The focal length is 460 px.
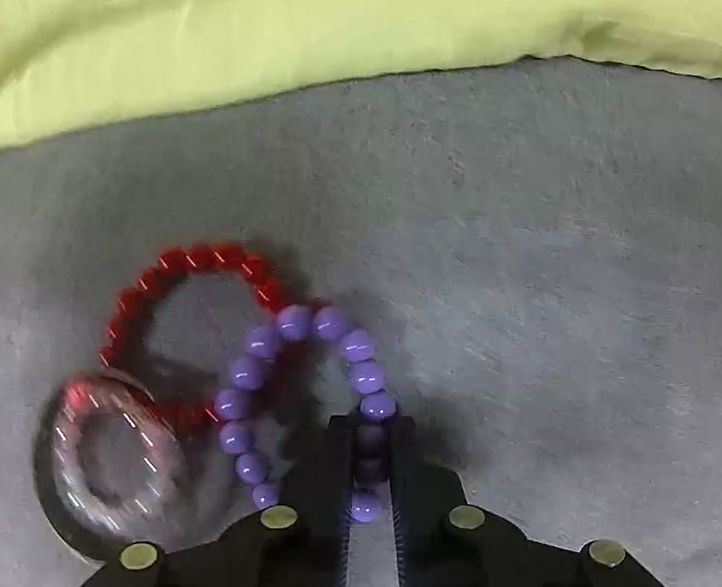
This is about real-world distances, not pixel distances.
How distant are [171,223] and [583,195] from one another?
5.85 inches

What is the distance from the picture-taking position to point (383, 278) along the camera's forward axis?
0.141 metres

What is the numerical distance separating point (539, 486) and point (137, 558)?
10.9cm

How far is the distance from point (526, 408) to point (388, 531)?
54mm

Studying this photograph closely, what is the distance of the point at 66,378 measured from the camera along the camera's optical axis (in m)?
0.130

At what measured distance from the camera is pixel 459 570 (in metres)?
0.066

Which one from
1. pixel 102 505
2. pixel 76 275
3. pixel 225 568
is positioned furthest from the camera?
pixel 76 275

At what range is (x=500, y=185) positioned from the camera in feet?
0.499

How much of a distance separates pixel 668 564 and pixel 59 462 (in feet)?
0.682

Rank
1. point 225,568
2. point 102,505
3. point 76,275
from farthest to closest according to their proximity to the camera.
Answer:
point 76,275 > point 102,505 > point 225,568

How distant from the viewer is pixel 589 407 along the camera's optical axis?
0.418 ft

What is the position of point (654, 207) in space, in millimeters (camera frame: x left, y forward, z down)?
(-116, 152, -35)

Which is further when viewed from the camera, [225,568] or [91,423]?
[91,423]

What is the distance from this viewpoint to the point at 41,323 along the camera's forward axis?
0.446 feet

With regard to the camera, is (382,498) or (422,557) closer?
(422,557)

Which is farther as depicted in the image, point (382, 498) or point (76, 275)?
point (76, 275)

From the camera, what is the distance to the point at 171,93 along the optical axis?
153mm

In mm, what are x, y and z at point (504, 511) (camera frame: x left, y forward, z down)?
(-42, 117, 63)

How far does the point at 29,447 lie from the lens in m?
0.121

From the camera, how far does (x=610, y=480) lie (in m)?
0.120

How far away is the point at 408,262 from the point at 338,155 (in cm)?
4.7

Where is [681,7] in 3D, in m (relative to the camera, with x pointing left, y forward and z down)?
(-0.127, 0.121, -0.116)

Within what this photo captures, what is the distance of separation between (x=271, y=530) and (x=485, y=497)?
0.072 m
